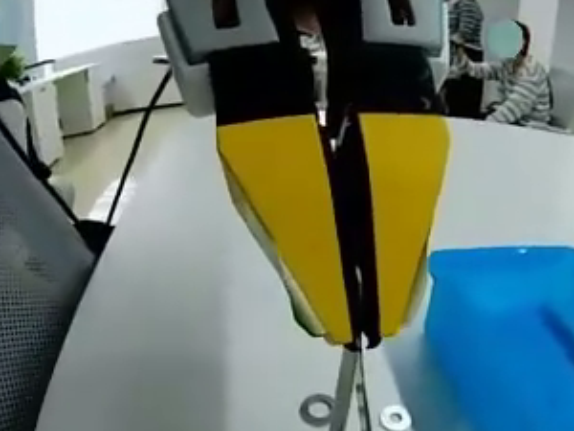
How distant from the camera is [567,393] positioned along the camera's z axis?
173 mm

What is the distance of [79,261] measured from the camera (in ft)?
0.982

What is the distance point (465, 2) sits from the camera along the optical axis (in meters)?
1.907

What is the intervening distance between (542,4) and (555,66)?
2.205ft

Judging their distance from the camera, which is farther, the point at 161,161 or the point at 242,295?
the point at 161,161

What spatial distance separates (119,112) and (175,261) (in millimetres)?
4556

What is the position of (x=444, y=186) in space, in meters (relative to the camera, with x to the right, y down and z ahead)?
(0.179, -0.038, 0.440)

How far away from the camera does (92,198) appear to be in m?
2.271

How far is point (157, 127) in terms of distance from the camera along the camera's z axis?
3.518 m

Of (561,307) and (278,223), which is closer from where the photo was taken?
(278,223)

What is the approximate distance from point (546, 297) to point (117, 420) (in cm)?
27.7

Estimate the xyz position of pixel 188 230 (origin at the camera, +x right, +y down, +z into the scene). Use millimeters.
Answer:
(-87, 11, 349)

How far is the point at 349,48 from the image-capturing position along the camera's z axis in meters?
0.093

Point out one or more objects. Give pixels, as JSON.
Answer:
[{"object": "tweezers", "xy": [343, 397]}]

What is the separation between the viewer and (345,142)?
0.090 m

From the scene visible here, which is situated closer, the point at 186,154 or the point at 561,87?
the point at 186,154

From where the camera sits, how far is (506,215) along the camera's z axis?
1.250ft

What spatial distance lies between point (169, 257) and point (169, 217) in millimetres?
72
